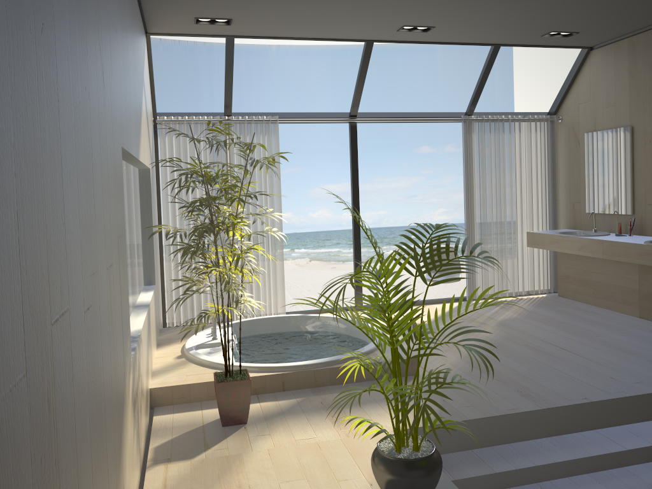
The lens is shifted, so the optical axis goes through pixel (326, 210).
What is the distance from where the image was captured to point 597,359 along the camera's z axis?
13.7 feet

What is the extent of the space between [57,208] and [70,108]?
1.06 feet

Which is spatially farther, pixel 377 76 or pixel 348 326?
pixel 377 76

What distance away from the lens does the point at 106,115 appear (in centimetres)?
205

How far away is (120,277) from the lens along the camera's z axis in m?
2.27

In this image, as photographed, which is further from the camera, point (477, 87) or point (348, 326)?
point (477, 87)

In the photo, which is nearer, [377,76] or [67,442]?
[67,442]

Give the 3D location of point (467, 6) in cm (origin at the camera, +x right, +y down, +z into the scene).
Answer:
(113, -163, 451)

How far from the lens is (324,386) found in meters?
3.82

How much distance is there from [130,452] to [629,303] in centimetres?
491

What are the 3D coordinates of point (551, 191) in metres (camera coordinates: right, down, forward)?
(2.62, -0.23, 6.56)

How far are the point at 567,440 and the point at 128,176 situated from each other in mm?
2975

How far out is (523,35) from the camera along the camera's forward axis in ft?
17.9

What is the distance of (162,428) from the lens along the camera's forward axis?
3.22 m

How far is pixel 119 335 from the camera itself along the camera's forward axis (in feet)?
7.05

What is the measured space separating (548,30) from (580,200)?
6.60 feet

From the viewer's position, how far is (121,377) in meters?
2.17

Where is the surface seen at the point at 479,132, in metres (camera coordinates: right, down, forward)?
(1.73, -0.88, 6.39)

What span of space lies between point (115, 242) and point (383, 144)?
14.8 meters

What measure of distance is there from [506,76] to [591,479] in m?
14.8

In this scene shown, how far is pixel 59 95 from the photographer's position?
1270 millimetres

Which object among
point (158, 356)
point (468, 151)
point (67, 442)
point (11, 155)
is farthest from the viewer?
point (468, 151)

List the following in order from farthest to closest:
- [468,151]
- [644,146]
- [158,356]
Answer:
1. [468,151]
2. [644,146]
3. [158,356]
